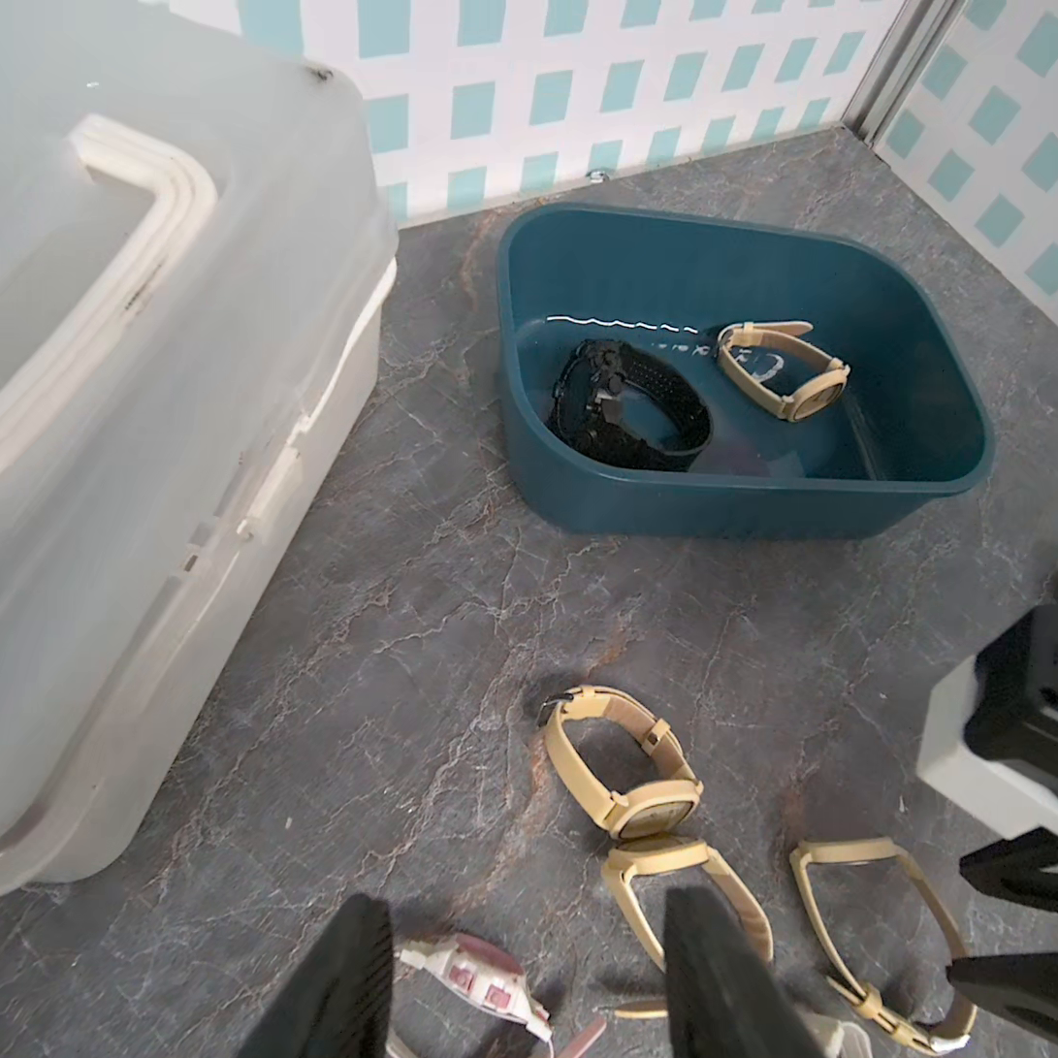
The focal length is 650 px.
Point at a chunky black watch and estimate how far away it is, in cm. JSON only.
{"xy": [610, 369], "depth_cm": 32.2}
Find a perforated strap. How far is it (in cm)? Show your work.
Position in the image: (817, 394)
Endpoints: (745, 323), (821, 409)
Apparent size = sqrt((821 - 745)^2 + (409 - 323)^2) = 115 px
True size: about 6.5 cm
Distance from the camera = focal length * true size / apparent size = 650 * 6.5 / 115 = 36.7 cm
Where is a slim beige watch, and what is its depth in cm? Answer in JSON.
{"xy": [649, 810], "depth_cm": 24.5}
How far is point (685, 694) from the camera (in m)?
0.298
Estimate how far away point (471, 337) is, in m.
0.374
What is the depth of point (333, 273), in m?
0.235
